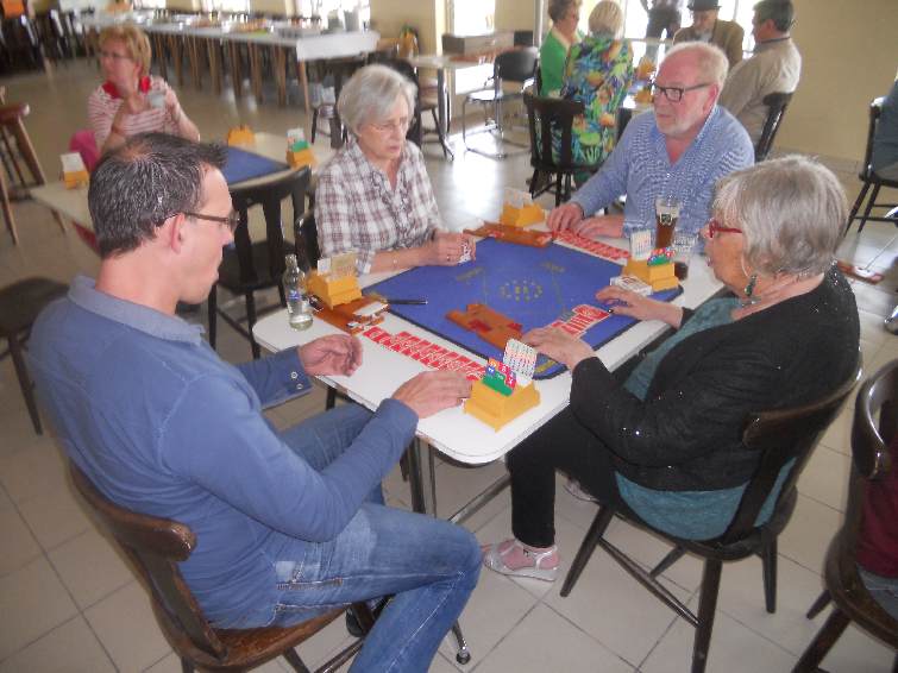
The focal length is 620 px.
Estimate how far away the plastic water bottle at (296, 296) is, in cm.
167.5
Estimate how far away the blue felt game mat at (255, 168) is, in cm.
295.6
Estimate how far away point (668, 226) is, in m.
1.956
